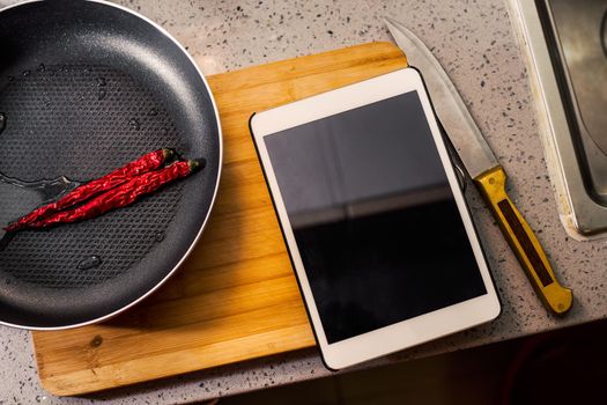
Estimate how far from the lens the knife handle @ x=523, y=242 is. Use centimeters. Return JSON.
=> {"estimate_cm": 63.6}
Depth of the wooden cutting board @ x=223, y=262 from the viewer in centimeters? Return JSON.
=> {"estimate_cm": 63.0}
What's the depth to the white tablet @ x=375, y=219 in centimeters? Return JSON.
=> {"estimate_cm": 61.4}
The dried red chili pepper @ x=119, y=194 closer than 40 cm to the lens? Return JSON.
=> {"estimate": false}
What is the depth value of the spot at pixel x=266, y=21 in centimeters? Return JSON.
=> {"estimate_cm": 66.6}
Find the distance between the spot at pixel x=442, y=32 and the camera. Use centimeters. Return JSON.
=> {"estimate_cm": 66.8}
I want to know how far the spot at pixel x=576, y=260 is from the camera. Use centimeters. Return JSON.
=> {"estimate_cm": 64.7}
